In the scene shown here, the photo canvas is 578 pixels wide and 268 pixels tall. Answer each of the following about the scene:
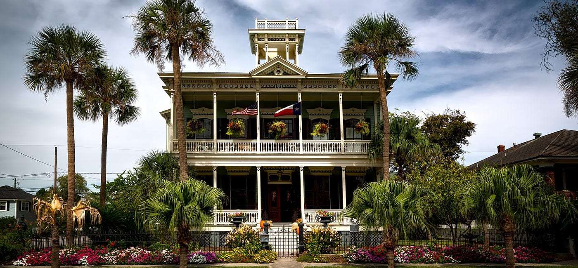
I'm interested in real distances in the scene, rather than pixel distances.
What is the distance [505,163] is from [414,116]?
7.96 meters

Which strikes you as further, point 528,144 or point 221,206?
point 528,144

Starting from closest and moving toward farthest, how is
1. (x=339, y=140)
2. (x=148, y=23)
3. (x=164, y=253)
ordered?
(x=164, y=253)
(x=148, y=23)
(x=339, y=140)

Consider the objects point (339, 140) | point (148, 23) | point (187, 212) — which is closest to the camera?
point (187, 212)

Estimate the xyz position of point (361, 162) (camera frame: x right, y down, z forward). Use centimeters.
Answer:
(381, 151, 2280)

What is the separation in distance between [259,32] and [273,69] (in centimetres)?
484

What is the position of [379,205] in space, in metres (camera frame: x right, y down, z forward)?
(2.64, 2.09, 12.62)

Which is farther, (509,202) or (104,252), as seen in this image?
(104,252)

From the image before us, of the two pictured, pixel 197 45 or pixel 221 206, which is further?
pixel 197 45

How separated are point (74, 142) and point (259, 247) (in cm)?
903

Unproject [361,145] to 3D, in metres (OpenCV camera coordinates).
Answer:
(3.87, 0.63, 23.03)

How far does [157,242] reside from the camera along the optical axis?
1620 cm

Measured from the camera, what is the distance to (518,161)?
74.6 ft

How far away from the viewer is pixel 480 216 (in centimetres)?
1318

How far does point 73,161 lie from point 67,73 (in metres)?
3.57

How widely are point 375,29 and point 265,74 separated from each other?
6275 millimetres

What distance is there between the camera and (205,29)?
19281 millimetres

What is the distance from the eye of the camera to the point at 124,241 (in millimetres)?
16438

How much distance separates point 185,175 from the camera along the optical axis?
61.4ft

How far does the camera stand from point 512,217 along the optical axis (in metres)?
12.6

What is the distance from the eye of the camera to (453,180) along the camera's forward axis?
17.5m

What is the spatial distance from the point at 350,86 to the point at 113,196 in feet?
63.9

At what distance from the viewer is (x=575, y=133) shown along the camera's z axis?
23.4m
